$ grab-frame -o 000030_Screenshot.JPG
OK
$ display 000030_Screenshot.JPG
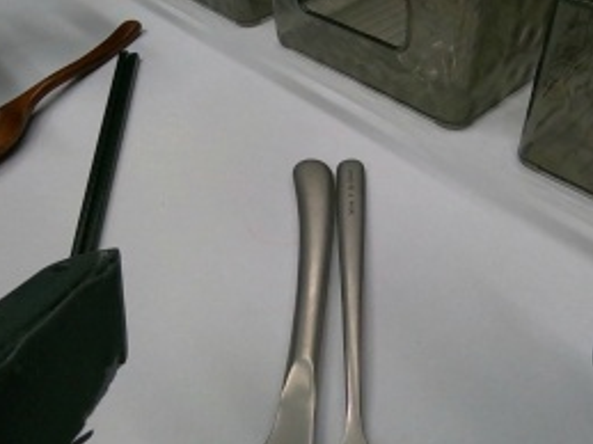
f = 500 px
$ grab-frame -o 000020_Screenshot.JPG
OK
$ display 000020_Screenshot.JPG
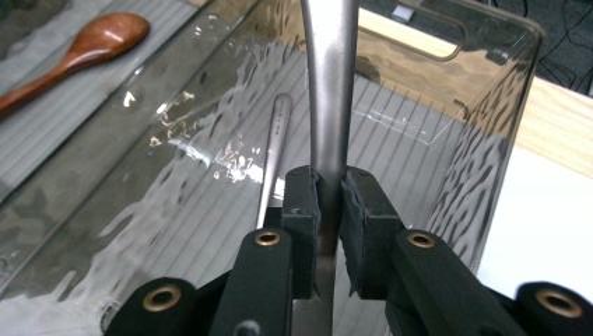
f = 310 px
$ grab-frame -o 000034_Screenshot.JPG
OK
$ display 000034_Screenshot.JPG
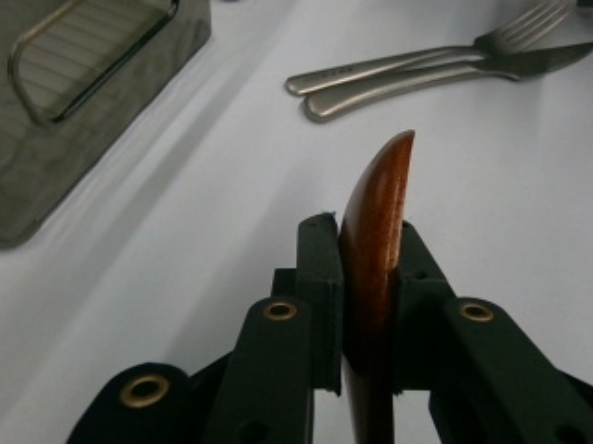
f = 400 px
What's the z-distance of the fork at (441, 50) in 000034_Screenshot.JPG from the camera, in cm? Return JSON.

{"result_cm": 23.4}

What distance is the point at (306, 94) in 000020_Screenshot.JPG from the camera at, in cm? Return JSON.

{"result_cm": 23.9}

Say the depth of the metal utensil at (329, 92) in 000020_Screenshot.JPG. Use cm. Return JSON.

{"result_cm": 7.9}

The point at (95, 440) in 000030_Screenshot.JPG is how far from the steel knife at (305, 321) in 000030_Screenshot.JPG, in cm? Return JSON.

{"result_cm": 7.8}

